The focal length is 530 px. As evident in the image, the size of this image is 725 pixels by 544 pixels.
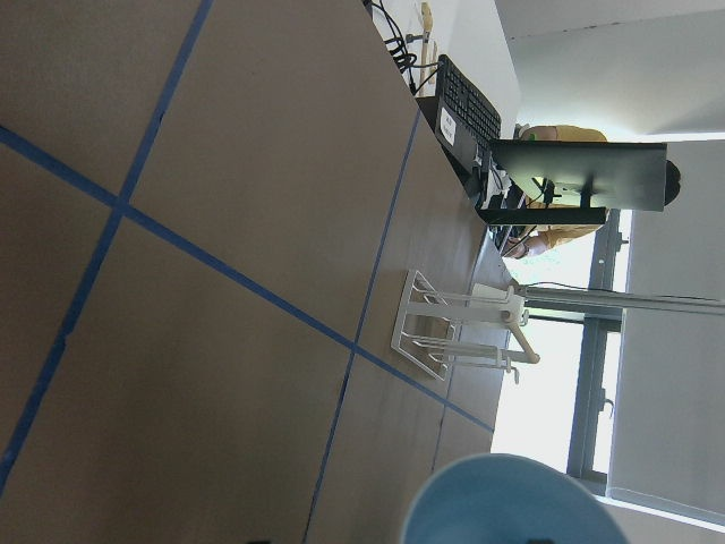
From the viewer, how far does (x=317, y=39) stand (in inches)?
23.65

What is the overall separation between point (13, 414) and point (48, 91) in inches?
8.46

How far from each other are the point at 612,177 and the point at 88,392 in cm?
105.5

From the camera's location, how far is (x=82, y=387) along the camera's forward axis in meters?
0.385

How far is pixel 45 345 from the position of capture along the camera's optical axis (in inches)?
14.18

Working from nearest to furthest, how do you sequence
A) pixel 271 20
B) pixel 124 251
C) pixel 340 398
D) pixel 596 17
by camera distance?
pixel 124 251, pixel 271 20, pixel 340 398, pixel 596 17

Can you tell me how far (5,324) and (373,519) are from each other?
0.631 metres

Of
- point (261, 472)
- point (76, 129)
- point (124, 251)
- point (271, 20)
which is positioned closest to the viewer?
point (76, 129)

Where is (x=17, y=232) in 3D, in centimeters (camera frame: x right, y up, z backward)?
(-22.3, 2.7, -33.9)

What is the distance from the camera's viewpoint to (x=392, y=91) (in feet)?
2.502

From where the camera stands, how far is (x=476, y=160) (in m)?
1.257

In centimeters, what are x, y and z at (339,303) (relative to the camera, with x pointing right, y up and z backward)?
(-3.1, -3.6, -68.1)

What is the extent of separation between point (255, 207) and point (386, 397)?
41.4 cm

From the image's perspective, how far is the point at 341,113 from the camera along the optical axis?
0.654m

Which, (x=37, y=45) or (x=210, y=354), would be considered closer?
(x=37, y=45)

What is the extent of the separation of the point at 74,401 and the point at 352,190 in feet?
1.374

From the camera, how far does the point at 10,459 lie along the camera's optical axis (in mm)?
345

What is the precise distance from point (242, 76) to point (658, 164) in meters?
0.830

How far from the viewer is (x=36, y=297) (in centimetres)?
35.3

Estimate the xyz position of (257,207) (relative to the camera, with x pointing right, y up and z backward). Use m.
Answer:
(-0.107, 0.068, -0.534)

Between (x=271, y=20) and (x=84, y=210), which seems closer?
(x=84, y=210)

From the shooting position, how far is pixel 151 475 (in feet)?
1.455

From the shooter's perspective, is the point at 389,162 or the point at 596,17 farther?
the point at 596,17
